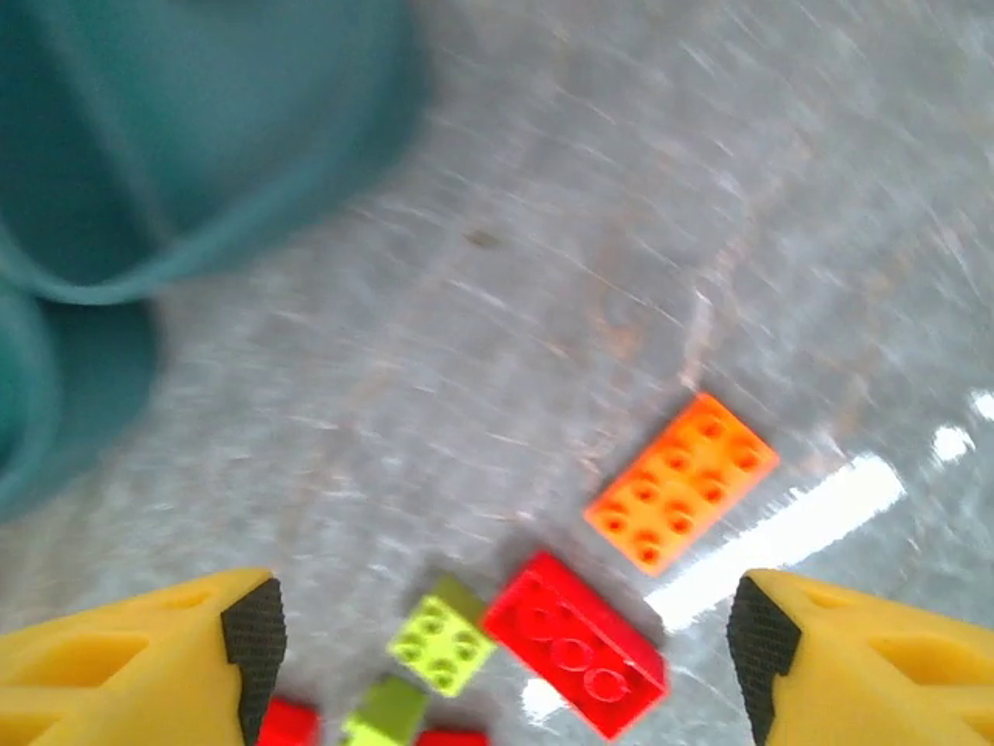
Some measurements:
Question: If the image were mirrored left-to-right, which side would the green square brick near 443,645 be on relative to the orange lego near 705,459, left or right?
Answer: right

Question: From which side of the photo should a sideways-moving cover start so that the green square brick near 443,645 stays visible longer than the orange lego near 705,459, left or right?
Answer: right

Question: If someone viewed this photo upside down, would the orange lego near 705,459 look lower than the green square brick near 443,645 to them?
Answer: yes

